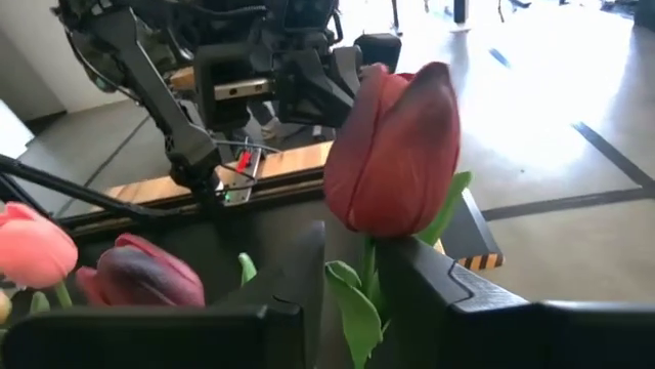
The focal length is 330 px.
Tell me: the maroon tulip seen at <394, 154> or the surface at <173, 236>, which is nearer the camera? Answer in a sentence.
Between the maroon tulip seen at <394, 154> and the surface at <173, 236>, the one more in the foreground is the maroon tulip seen at <394, 154>.

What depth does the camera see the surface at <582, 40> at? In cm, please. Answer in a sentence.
The distance from the camera to the surface at <582, 40> is 262.5 cm.

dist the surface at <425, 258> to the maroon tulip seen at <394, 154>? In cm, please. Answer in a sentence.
Between the surface at <425, 258> and the maroon tulip seen at <394, 154>, the distance is 2.8 cm.

